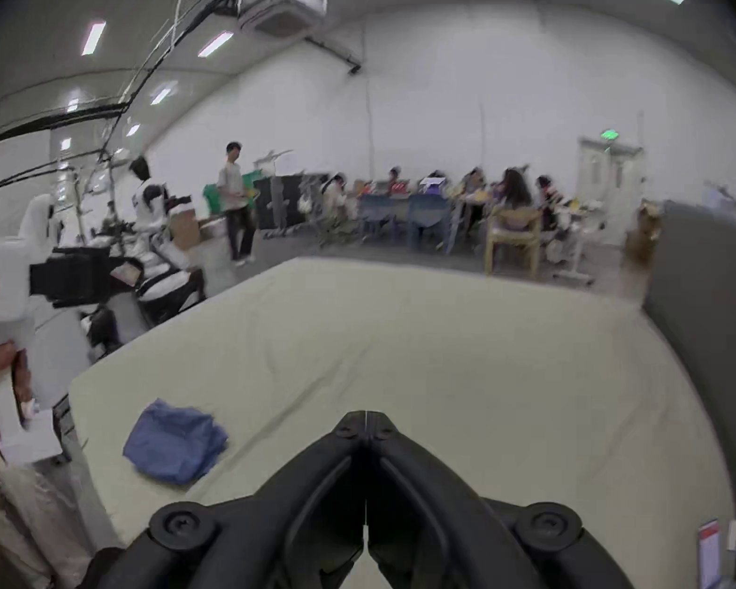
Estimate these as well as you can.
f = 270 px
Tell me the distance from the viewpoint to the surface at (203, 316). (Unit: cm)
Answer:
Roughly 100.2 cm from the viewpoint.
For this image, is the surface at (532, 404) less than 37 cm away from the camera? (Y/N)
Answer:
N
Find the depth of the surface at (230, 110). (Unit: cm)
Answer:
Approximately 682.8 cm.
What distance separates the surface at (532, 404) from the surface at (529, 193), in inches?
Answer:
roughly 95.3 in
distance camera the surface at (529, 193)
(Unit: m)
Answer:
Around 2.191 m.
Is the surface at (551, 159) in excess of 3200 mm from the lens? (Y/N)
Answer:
Y
